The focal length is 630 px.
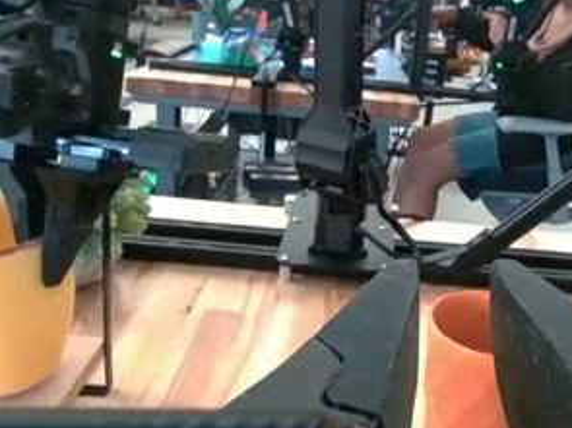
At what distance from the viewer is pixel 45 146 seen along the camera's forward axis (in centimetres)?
37.1

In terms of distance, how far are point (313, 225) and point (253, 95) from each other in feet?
3.44

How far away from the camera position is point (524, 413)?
0.270 feet

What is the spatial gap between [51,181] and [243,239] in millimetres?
388

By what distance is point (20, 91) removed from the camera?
337mm

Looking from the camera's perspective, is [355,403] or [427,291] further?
[427,291]

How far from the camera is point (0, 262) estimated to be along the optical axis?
0.38 meters

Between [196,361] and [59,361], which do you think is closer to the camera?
[59,361]

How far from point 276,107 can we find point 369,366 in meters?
1.72

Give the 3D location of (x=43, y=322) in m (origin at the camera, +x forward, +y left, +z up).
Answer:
(0.416, 0.142, -0.065)

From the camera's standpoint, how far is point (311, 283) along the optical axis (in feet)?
2.25

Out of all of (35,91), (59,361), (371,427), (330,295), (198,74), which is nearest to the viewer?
(371,427)

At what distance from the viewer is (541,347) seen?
7.4 cm

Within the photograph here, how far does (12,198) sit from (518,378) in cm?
35.3

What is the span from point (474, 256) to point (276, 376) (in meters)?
0.65

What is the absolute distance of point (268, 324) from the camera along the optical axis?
0.61 m

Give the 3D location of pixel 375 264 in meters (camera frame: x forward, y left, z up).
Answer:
(0.685, -0.099, -0.055)

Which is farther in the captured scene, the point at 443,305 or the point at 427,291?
the point at 427,291

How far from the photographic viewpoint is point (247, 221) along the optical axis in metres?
0.79

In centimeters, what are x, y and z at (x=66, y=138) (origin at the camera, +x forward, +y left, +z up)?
(37.1, 11.7, 4.2)

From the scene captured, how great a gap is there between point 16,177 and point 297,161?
0.32 meters

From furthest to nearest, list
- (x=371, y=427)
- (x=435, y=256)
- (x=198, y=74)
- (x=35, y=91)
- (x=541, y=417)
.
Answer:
(x=198, y=74) > (x=435, y=256) > (x=35, y=91) > (x=541, y=417) > (x=371, y=427)

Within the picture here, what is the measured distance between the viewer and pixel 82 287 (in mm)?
658
